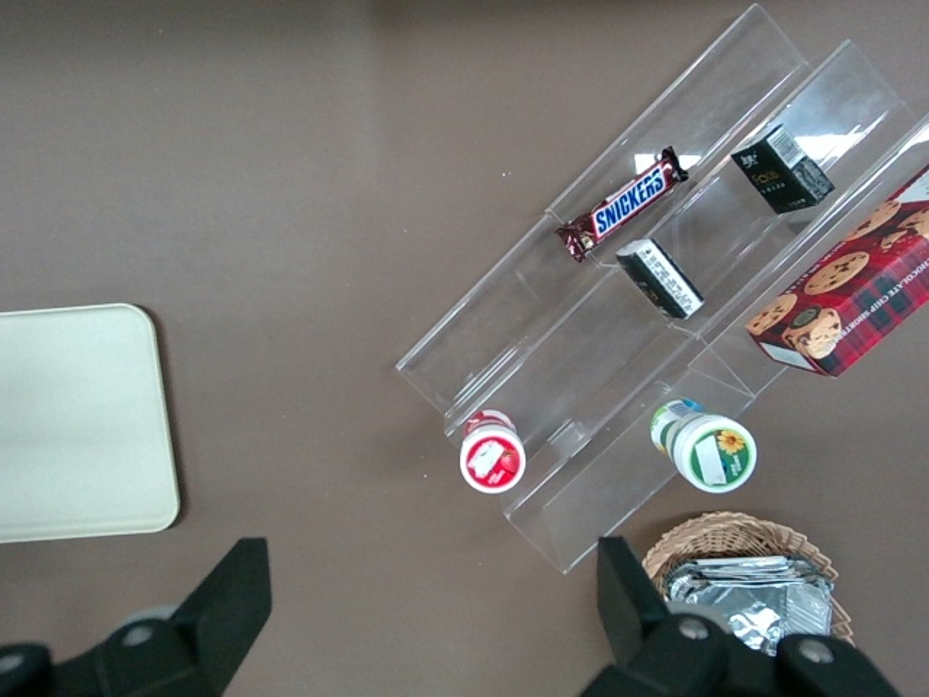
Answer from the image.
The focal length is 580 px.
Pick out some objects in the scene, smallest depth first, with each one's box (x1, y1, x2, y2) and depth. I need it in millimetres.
small black box: [732, 125, 835, 213], 453 mm
chocolate bar: [617, 240, 704, 319], 458 mm
chocolate bar: [557, 147, 688, 261], 528 mm
clear plastic tray: [398, 6, 914, 571], 622 mm
wicker basket: [643, 513, 854, 645], 624 mm

